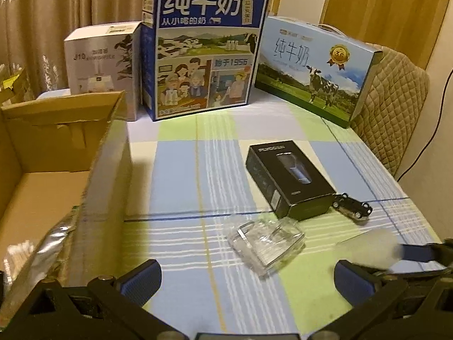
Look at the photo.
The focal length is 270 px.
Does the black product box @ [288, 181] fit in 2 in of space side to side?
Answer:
Nope.
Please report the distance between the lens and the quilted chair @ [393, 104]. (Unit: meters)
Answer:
0.773 m.
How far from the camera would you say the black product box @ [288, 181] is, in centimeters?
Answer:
35.0 cm.
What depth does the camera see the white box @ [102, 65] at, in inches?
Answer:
14.6 in.
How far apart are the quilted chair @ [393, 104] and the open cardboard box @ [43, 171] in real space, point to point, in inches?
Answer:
38.7 in.
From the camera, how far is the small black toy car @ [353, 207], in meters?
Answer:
0.373 m.
